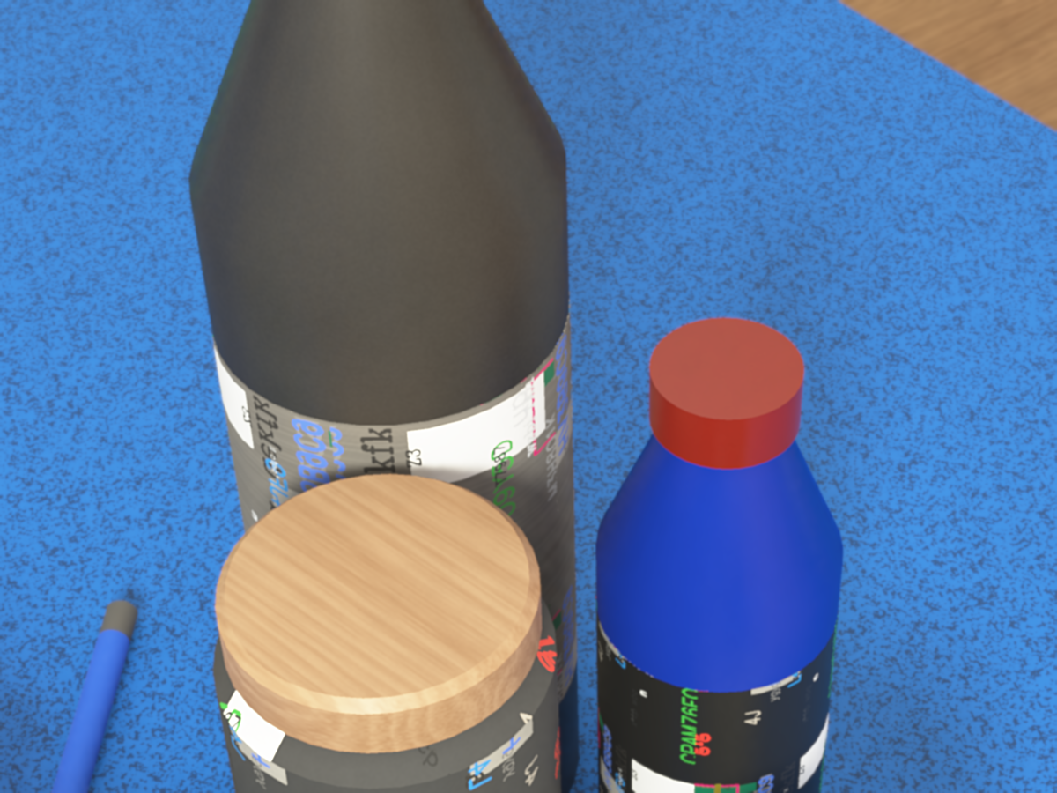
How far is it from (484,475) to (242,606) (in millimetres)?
66

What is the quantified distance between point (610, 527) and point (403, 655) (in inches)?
2.70

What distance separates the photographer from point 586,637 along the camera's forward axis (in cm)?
59.3

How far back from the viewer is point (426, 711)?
0.395 m

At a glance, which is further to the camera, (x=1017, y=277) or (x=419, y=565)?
(x=1017, y=277)

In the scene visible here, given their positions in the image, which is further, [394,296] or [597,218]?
[597,218]

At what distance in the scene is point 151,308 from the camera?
70.2 centimetres

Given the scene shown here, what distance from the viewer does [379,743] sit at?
0.399 metres

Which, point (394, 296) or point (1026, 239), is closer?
point (394, 296)

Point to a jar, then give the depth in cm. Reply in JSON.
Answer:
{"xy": [387, 646], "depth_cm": 40.2}

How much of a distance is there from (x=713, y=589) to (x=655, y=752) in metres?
0.052

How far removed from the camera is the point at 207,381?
0.675 meters

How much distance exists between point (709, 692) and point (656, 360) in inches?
2.86

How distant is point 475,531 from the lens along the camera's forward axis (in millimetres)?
424

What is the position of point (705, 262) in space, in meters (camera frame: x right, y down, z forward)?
(0.057, -0.044, 0.711)

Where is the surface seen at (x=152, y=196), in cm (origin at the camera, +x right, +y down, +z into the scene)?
(-12.8, -6.8, 74.6)

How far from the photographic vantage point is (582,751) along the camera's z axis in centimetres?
56.4

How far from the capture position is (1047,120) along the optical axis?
5.888ft
